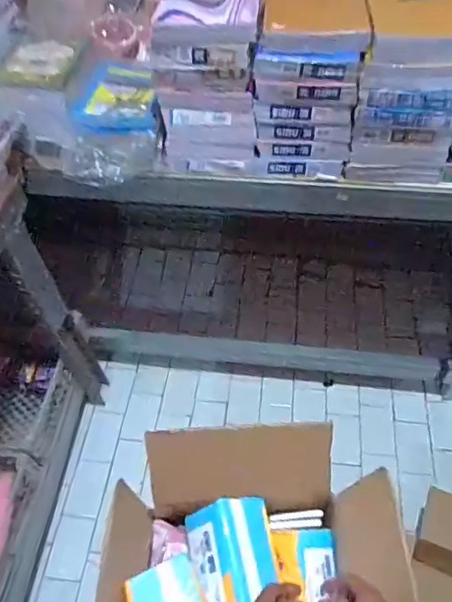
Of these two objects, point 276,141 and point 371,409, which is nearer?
point 276,141

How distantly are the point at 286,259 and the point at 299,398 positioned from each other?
49.0cm

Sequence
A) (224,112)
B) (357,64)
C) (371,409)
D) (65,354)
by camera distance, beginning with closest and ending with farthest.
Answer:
(357,64), (224,112), (65,354), (371,409)

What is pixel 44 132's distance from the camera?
91.3 cm

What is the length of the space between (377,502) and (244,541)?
812 mm

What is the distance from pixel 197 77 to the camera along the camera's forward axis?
82.6 cm

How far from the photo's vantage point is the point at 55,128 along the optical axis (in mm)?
913

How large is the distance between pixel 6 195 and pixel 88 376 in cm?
68.7

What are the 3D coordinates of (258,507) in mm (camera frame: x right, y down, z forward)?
(45, 284, 708)

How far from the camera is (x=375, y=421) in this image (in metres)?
1.456

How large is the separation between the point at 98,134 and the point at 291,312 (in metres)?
0.997

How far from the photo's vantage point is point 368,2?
0.804 metres

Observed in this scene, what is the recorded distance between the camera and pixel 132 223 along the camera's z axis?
1781 millimetres

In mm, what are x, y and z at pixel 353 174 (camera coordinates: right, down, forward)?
(230, -229, 918)

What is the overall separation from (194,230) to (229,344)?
424 mm

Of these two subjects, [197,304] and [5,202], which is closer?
[5,202]

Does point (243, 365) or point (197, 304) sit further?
point (197, 304)

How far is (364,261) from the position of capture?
168.4 centimetres

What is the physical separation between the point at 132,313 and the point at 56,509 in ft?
1.992

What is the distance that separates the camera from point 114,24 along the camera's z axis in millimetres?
1072

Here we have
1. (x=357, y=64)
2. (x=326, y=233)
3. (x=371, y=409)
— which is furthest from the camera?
(x=326, y=233)

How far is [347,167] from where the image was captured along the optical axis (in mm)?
907

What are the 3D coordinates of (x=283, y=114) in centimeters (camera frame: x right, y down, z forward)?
(9.7, -31.5, 85.8)
